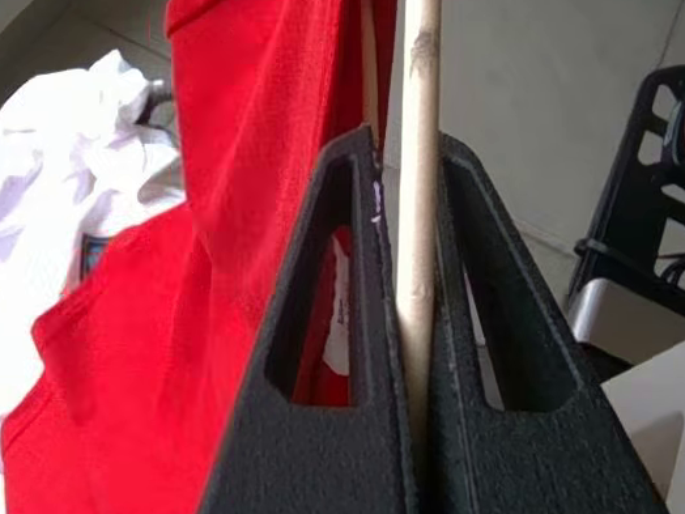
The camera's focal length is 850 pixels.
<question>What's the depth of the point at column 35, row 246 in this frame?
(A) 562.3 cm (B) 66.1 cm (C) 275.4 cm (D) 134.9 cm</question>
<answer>B</answer>
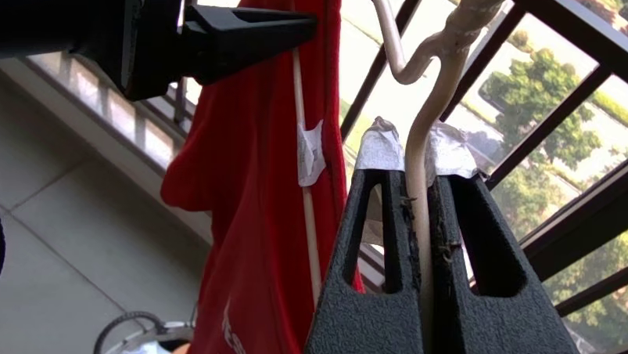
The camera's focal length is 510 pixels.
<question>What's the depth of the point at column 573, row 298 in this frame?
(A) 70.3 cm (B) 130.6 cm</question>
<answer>A</answer>
